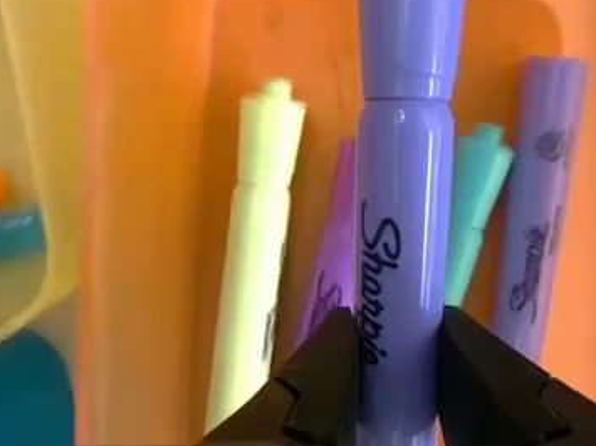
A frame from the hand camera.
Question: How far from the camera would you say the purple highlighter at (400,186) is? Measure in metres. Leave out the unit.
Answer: 0.086

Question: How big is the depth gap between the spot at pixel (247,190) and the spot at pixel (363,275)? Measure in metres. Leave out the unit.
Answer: 0.067

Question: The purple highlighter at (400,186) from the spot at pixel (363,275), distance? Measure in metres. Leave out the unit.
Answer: 0.017

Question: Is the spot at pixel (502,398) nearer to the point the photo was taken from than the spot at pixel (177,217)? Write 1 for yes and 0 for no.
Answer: 1

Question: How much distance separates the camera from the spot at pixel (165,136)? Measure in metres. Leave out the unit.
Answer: 0.168

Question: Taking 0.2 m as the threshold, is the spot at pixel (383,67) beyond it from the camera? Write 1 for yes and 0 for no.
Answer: 0

